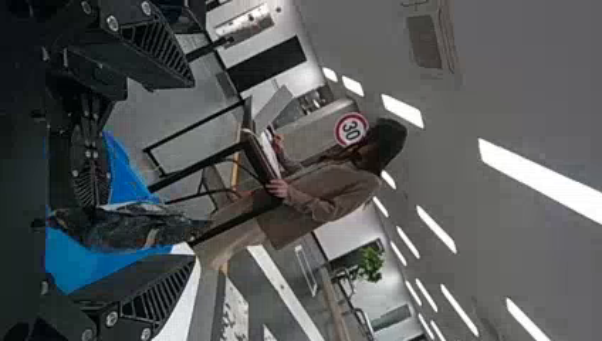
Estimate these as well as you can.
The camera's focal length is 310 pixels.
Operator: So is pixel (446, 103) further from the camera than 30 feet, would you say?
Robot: Nope
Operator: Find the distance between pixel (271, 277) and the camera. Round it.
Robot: 13 feet
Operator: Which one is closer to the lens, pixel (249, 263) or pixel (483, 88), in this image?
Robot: Pixel (483, 88)
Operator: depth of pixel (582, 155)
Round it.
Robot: 7 feet
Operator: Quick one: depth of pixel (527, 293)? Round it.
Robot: 11 feet
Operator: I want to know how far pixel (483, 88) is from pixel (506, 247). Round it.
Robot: 7 feet
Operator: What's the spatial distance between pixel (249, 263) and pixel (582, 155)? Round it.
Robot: 10 feet
